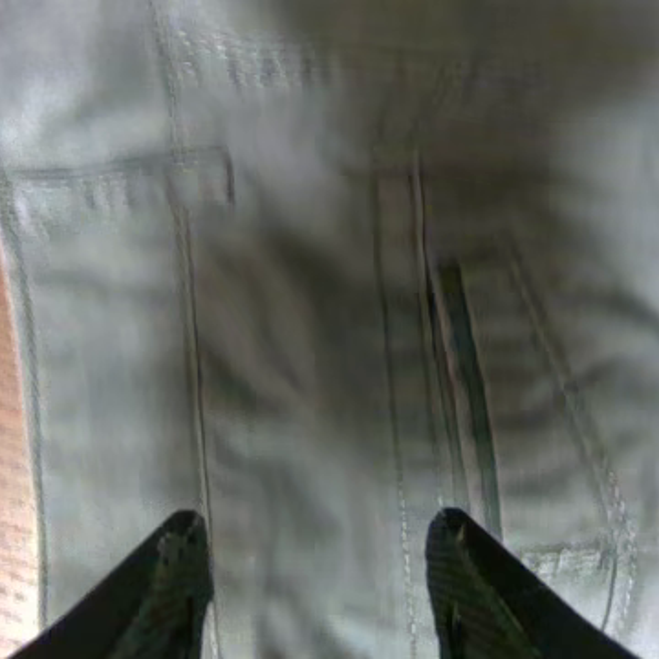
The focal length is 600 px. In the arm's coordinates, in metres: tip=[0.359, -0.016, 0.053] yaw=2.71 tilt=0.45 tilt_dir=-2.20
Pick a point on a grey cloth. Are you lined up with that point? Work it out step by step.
Grey cloth: pixel (451, 253)
Going straight down, the gripper lands at: (300, 479)
Error right in the image ~ 0.034 m
Error up in the image ~ 0.051 m
Image right, in the arm's axes = (cos(yaw), sin(yaw)) = (cos(2.71), sin(2.71)) = (-0.908, 0.418)
Image up, in the arm's axes = (-sin(yaw), cos(yaw)) = (-0.418, -0.908)
Move = error right * image right + error up * image up = 0.034 * (-0.908, 0.418) + 0.051 * (-0.418, -0.908) = (-0.052, -0.032) m
New position = tip + move = (0.359, -0.016) + (-0.052, -0.032) = (0.307, -0.048) m
Length of the move = sqrt((-0.052)**2 + (-0.032)**2) = 0.061 m
Lined up (within 0.02 m)? 0.061 >= 0.02, so no
